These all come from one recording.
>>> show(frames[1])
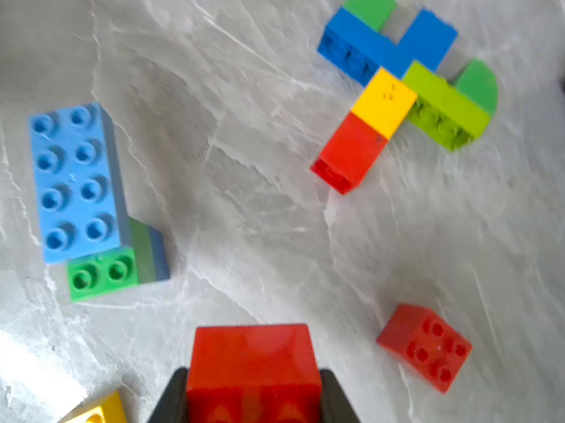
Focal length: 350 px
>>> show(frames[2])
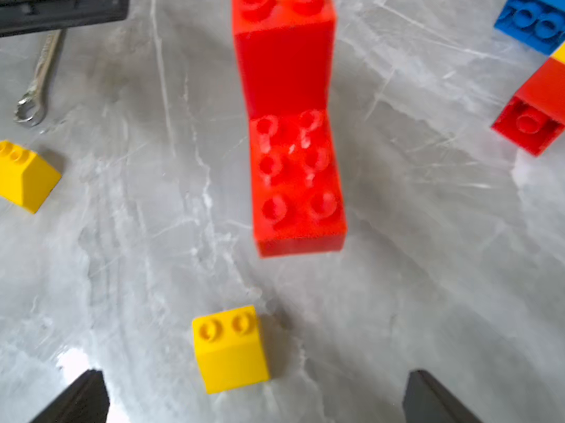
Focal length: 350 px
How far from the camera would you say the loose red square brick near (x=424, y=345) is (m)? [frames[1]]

0.201

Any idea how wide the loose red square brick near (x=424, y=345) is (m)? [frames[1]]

0.032

